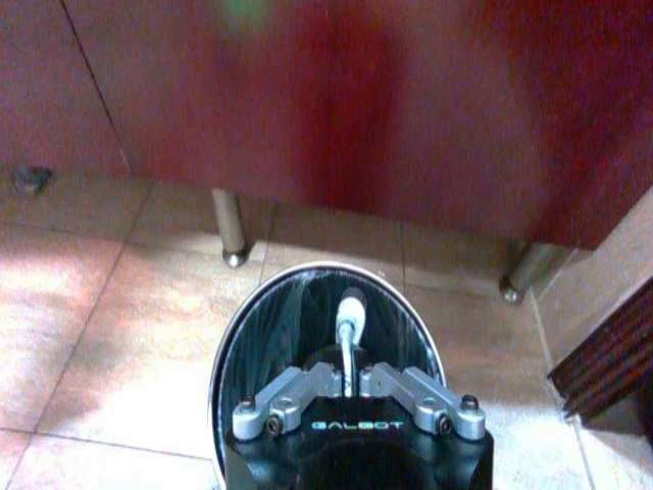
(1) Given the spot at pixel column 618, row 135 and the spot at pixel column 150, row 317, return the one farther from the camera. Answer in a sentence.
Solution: The spot at pixel column 150, row 317 is the farther one.
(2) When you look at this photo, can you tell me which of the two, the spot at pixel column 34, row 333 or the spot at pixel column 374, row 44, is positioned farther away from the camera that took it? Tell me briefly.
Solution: Looks like the spot at pixel column 34, row 333.
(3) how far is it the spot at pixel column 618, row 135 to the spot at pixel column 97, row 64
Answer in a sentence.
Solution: It's about 698 mm.
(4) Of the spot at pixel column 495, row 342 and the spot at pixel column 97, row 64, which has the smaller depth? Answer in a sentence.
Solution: The spot at pixel column 97, row 64 is closest.
